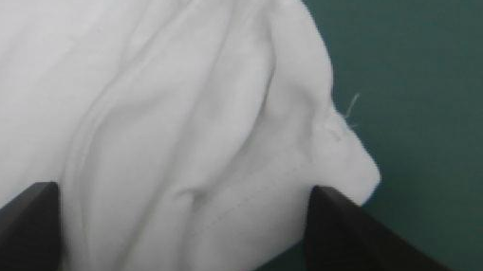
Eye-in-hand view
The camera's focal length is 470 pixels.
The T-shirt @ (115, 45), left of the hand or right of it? Left
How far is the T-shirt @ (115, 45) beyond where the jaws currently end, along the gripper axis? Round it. ~2 inches
